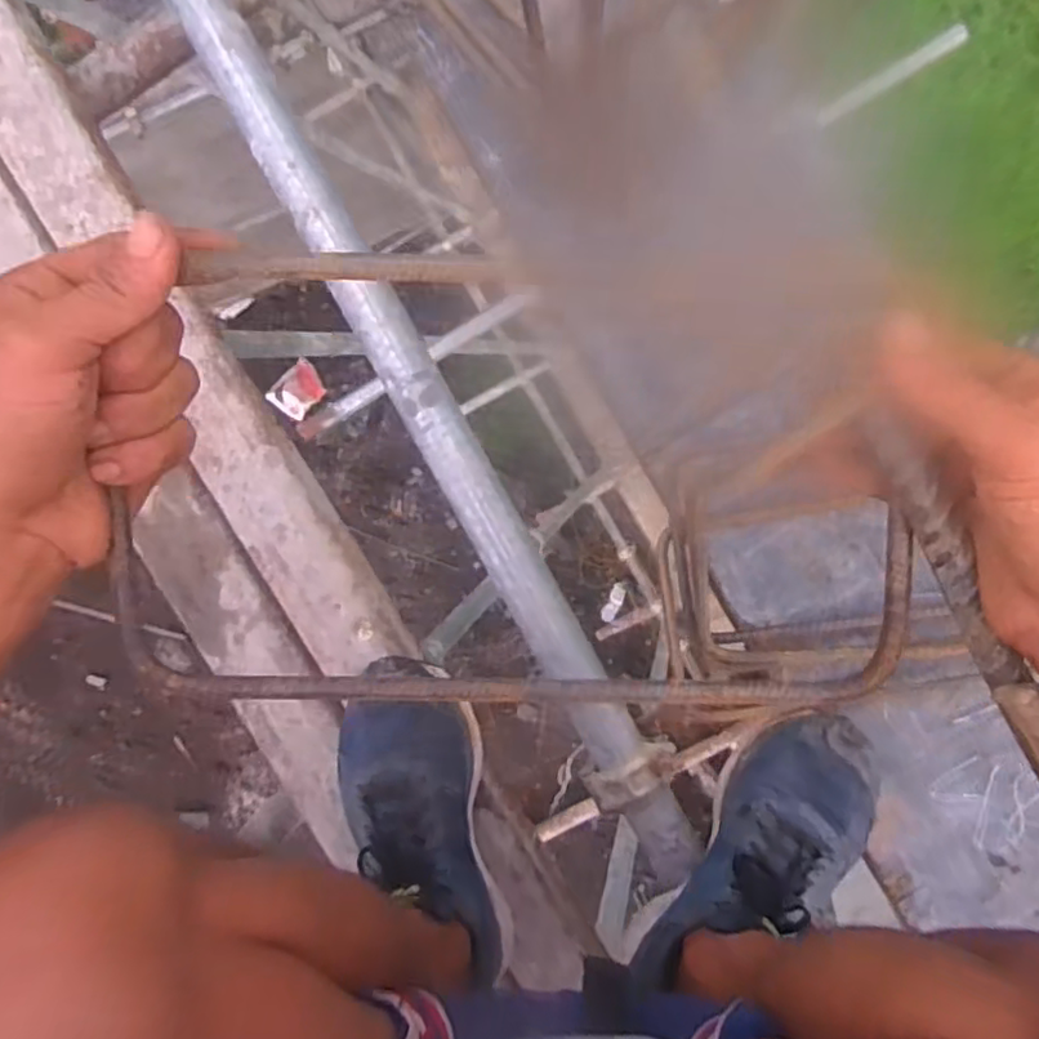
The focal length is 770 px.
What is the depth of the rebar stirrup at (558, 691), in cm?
29.8
